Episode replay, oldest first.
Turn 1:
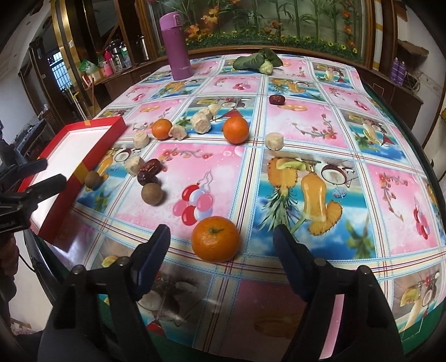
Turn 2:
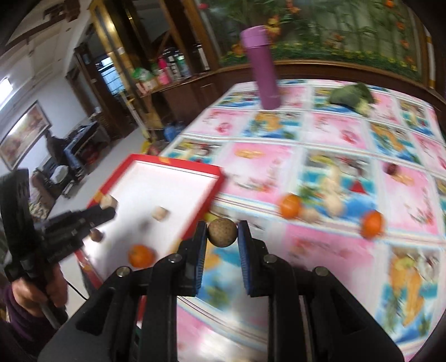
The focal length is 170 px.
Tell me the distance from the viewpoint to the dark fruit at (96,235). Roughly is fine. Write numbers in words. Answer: twenty-five centimetres
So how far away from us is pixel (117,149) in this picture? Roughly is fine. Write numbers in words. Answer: two hundred eighty-eight centimetres
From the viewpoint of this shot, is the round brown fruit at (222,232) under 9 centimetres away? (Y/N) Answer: N
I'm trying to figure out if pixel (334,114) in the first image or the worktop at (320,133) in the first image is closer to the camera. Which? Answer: the worktop at (320,133) in the first image
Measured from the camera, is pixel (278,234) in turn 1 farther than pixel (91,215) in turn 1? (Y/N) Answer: N
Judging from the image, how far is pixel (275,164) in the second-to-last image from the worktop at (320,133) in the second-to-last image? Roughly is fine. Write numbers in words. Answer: ten centimetres
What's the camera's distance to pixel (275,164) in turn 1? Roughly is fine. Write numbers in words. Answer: eighteen centimetres
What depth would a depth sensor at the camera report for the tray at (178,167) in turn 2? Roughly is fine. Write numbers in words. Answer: thirty-two centimetres
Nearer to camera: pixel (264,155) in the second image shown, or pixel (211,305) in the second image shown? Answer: pixel (211,305) in the second image shown
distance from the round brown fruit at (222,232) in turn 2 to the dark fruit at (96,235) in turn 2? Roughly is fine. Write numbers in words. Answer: twenty-seven centimetres
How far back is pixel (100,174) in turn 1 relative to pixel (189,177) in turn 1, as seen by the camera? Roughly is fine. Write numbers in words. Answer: three centimetres
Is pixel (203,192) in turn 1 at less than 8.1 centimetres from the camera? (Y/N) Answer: N
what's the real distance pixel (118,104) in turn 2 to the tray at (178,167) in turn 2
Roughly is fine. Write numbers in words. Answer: three hundred seventy-eight centimetres
